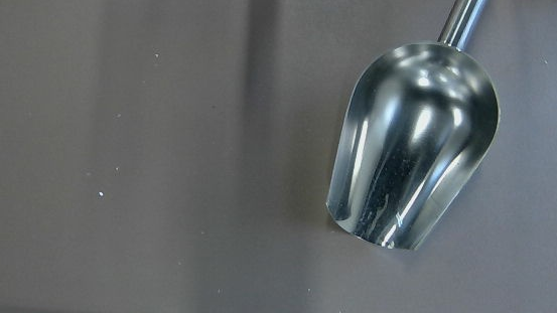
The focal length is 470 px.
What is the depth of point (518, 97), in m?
0.35
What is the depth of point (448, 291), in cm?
33.2
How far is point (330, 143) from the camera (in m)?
0.36
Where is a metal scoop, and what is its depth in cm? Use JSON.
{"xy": [420, 126], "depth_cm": 33.0}
